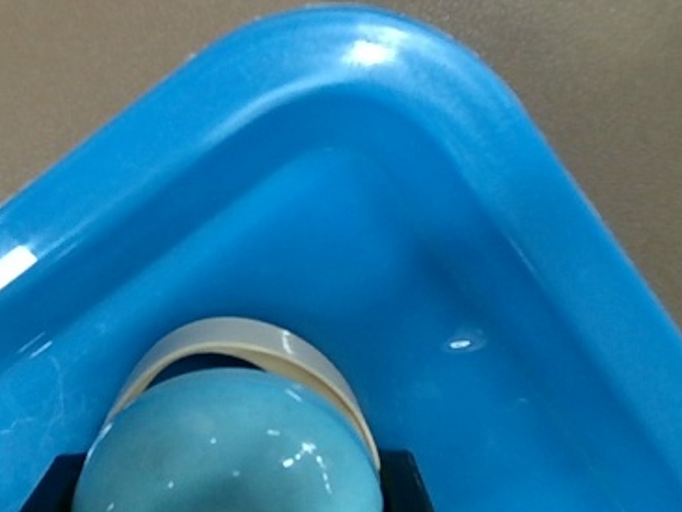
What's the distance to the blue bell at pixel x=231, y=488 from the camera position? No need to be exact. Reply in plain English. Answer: Along the camera's viewing axis, the blue bell at pixel x=231, y=488 is 12 centimetres out.
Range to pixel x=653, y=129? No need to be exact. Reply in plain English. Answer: The distance between the lens and pixel x=653, y=129 is 15 centimetres.
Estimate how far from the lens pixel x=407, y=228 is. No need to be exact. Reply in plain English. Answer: Looking through the camera, pixel x=407, y=228 is about 15 centimetres away.
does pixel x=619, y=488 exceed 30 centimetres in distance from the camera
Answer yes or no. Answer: No
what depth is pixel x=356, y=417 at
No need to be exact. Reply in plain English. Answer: Pixel x=356, y=417 is at a depth of 15 centimetres.
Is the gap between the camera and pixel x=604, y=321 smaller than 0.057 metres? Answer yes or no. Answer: No
